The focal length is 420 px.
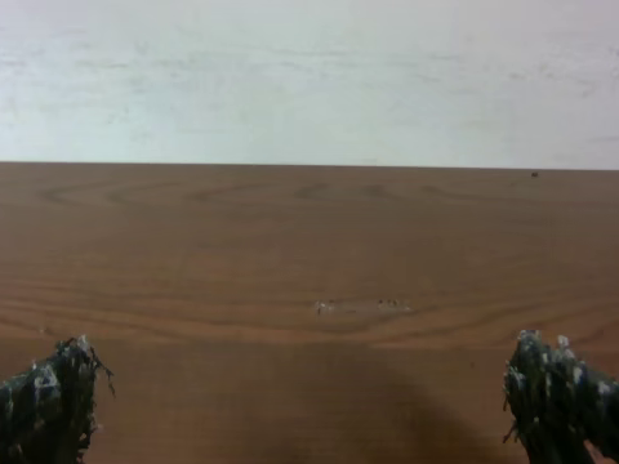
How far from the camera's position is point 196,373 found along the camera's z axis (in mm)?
297

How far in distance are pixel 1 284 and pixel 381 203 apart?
0.411 metres

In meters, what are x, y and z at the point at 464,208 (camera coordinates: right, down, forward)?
(0.189, -0.029, 0.519)

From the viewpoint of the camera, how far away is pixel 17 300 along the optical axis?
0.352 m

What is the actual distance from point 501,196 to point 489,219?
0.072 meters

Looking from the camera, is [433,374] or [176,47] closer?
[433,374]

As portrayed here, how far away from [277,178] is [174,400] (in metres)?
0.358

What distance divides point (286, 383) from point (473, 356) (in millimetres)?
142

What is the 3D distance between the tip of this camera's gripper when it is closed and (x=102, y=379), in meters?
0.250

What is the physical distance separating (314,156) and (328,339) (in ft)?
1.121

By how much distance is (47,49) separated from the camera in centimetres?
52.7

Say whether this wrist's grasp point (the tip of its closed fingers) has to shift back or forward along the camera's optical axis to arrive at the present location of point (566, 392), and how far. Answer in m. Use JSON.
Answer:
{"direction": "back", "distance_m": 0.018}

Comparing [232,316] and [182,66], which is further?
[182,66]

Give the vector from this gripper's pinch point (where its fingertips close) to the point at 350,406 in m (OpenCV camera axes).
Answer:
(0.031, 0.081, 0.184)

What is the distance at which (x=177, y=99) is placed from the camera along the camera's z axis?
22.18 inches

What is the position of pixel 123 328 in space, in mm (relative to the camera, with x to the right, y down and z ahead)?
(-151, 78, 331)

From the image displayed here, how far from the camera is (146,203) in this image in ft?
1.673

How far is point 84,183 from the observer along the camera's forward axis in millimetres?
550

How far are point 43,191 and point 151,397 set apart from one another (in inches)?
15.04

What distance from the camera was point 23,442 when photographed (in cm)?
7.3

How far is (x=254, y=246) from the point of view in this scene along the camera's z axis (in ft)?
1.426

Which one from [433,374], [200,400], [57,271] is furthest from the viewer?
[57,271]

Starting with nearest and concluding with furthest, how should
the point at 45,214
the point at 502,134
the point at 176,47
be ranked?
the point at 45,214 < the point at 176,47 < the point at 502,134

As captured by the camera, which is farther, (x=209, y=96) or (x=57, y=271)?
(x=209, y=96)

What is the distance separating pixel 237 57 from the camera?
0.538 m

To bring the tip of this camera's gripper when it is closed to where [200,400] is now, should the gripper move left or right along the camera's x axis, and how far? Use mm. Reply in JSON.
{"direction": "left", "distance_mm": 69}

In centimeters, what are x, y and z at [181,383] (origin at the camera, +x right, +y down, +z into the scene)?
(-9.0, 10.6, 28.9)
